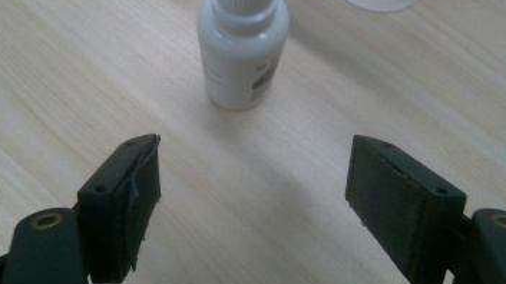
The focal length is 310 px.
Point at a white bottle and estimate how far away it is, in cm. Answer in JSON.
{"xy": [242, 16], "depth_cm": 8.7}
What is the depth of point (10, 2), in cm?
16.0
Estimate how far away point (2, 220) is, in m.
0.133
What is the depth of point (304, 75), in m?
0.150
